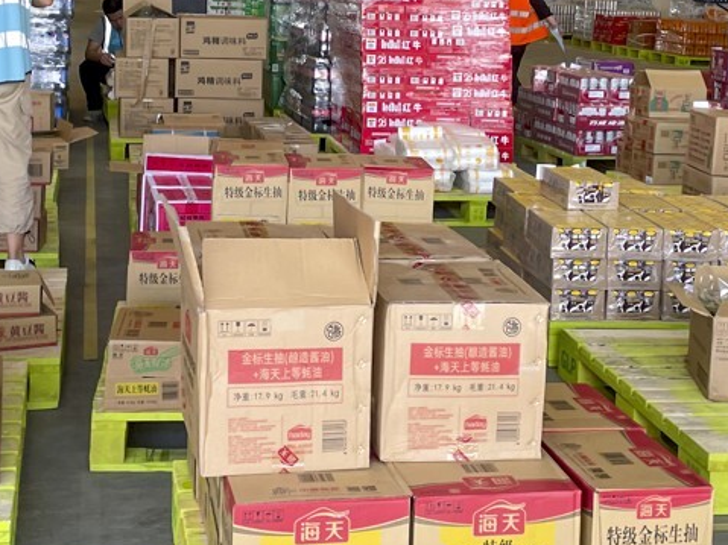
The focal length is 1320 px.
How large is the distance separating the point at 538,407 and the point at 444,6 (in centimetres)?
546

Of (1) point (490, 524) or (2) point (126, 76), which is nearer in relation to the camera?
(1) point (490, 524)

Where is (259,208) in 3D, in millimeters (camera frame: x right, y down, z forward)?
(-405, -246, 5061)

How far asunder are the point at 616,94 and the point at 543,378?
6.18 metres

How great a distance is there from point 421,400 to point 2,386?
1438 millimetres

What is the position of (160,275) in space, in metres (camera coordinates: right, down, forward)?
(-0.69, 0.01, 4.46)

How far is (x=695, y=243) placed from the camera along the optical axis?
16.5ft

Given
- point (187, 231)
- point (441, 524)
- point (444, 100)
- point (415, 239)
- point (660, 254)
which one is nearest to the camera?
point (441, 524)

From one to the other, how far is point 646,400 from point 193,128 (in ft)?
12.8

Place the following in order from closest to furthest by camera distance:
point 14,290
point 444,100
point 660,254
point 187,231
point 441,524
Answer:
point 441,524 → point 187,231 → point 14,290 → point 660,254 → point 444,100

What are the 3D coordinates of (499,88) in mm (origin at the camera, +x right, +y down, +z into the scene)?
(826, -1126, 8063)

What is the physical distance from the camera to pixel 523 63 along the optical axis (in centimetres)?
1659

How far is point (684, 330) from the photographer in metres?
4.98

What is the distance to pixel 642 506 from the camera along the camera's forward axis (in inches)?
102

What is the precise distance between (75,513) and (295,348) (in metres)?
1.15

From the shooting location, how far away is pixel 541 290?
5.09 metres

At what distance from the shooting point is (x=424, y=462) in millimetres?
2717

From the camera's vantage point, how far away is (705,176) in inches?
265

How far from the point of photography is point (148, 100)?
28.5 ft

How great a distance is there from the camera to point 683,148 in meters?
7.68

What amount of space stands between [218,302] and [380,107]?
548 centimetres

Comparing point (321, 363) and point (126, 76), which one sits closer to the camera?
point (321, 363)

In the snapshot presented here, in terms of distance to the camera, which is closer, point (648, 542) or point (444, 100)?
point (648, 542)
